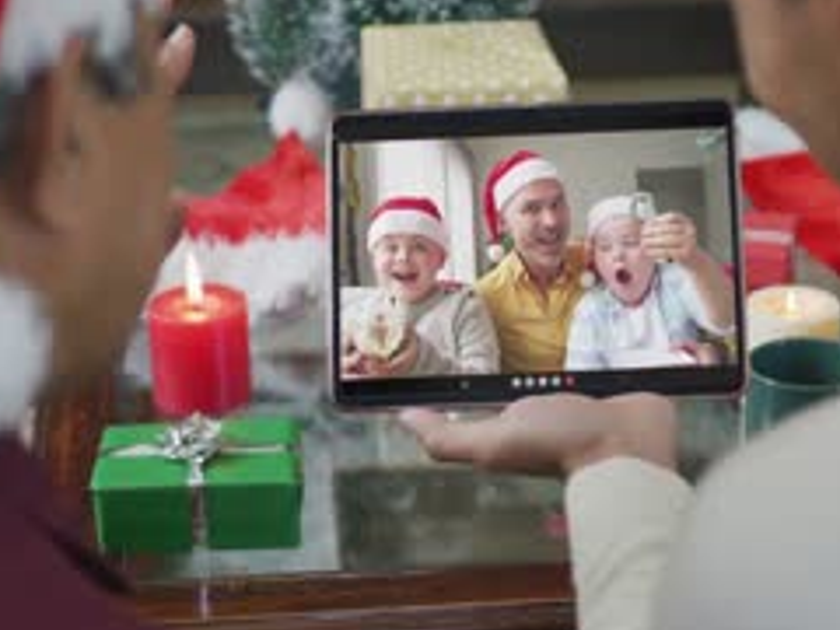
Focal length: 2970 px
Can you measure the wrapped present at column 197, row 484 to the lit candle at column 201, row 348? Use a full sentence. From the wrapped present at column 197, row 484 to the lit candle at column 201, row 348 it is 0.4 feet.
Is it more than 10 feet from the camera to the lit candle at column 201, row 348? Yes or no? No.
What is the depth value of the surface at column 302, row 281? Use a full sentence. The camera is separated from the surface at column 302, row 281 by 6.6 feet.
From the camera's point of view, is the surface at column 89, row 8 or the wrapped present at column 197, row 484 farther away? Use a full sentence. Depth comparison of the wrapped present at column 197, row 484 and the surface at column 89, row 8: the farther is the wrapped present at column 197, row 484.
